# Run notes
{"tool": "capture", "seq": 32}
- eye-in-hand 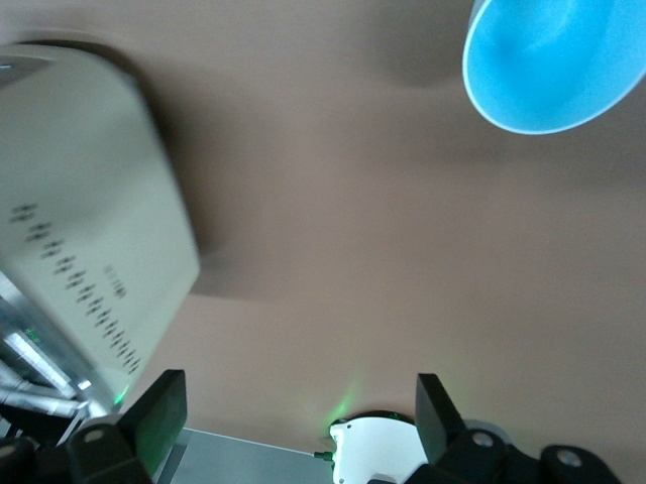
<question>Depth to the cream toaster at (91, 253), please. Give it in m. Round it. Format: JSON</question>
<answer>{"answer_m": 0.25}</answer>
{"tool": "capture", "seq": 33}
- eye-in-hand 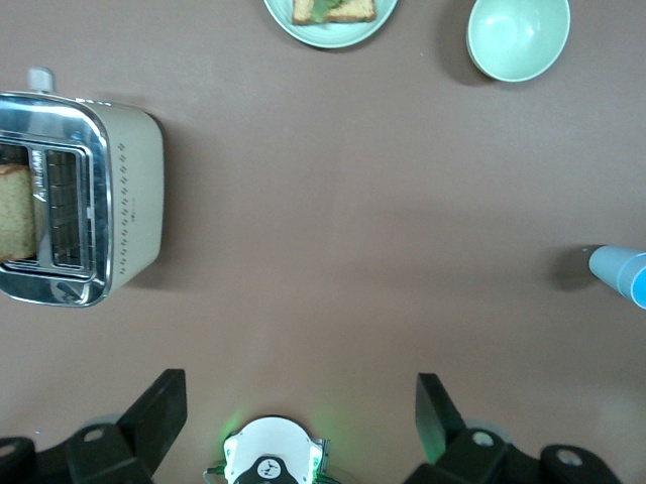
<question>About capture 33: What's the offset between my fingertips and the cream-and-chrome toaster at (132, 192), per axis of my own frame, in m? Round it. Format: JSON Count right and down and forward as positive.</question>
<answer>{"right_m": -0.24, "down_m": -0.10, "forward_m": 0.34}</answer>
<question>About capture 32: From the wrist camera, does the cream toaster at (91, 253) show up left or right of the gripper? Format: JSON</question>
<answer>{"answer": "left"}</answer>
